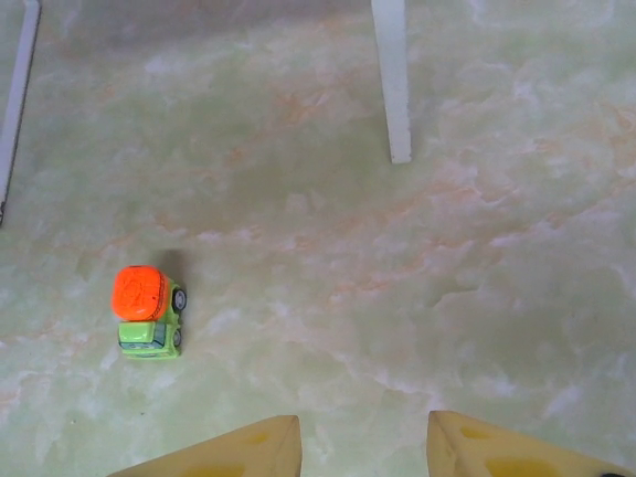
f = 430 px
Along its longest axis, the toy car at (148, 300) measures 5.1 centimetres.
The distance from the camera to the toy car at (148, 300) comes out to 22.5 centimetres.
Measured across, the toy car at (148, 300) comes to 3.5 centimetres.
